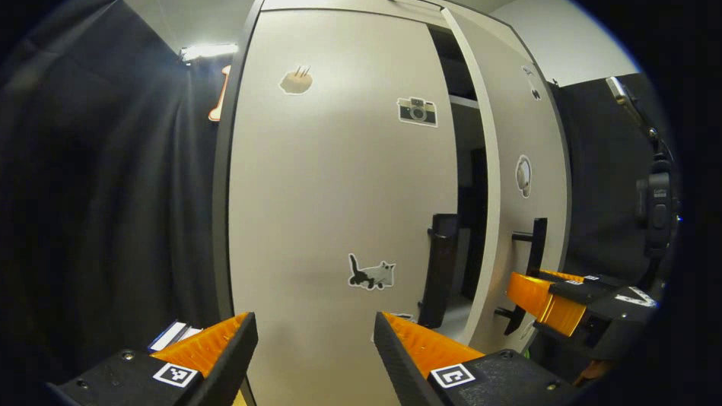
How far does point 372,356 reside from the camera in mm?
259

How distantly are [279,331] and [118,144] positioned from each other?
2.656ft

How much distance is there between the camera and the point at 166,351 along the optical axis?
2.56 inches

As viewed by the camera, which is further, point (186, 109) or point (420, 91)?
point (186, 109)

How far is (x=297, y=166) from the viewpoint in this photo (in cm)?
23.2

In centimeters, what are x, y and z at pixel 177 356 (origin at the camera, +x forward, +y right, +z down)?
(6.5, -7.9, 8.1)

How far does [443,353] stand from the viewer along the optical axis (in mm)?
93

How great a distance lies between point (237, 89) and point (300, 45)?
0.341ft

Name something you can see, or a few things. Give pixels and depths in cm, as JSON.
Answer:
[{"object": "shoe cabinet", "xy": [364, 220], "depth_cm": 24.8}]

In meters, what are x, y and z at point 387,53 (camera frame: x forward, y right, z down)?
(0.256, 0.044, -0.215)

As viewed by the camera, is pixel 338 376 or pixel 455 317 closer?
pixel 338 376

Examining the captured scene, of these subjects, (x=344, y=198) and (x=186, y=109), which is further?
(x=186, y=109)

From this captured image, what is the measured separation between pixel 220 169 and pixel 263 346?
0.24 metres

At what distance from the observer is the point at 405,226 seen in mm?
257

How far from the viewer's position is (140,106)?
0.54m

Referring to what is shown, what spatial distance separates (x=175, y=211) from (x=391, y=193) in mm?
736

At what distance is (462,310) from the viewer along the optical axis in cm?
51.9

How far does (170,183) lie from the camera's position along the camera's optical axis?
62.8cm
